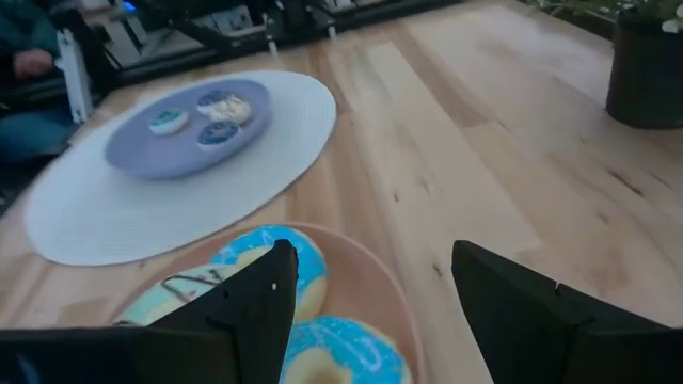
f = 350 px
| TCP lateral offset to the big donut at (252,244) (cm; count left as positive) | 7 |
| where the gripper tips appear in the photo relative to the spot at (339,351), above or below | above |
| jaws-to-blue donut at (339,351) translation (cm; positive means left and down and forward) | [1, 7, 3] |
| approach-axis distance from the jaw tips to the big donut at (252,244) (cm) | 10 |
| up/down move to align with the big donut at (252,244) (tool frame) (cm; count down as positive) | 5 |
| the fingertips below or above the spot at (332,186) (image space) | below |
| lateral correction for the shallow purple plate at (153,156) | left |
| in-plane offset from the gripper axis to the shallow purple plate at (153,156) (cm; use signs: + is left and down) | [23, 4] |
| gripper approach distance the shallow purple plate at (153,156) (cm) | 29 |
